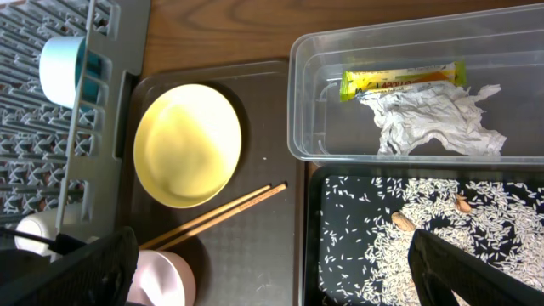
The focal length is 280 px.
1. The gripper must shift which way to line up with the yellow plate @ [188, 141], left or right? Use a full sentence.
With respect to the fingers, the yellow plate @ [188, 141] is located on the left.
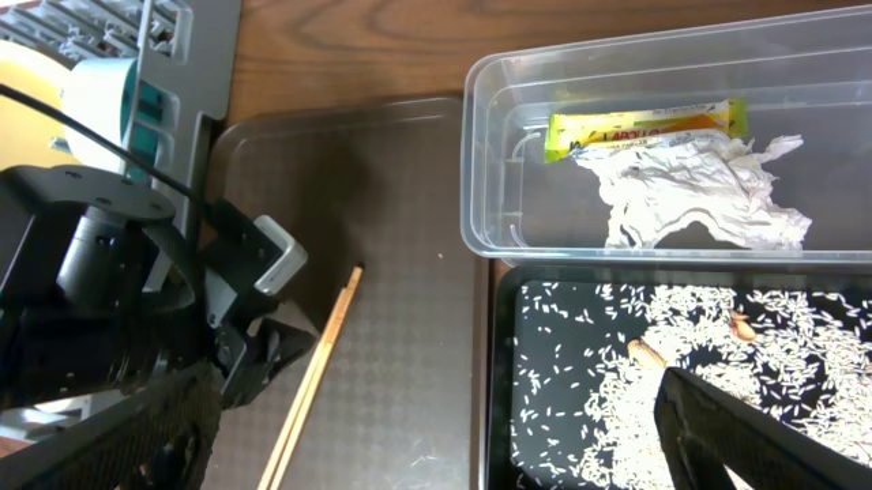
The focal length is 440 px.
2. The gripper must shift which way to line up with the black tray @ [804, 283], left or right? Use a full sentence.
With respect to the fingers, the black tray @ [804, 283] is located on the right.
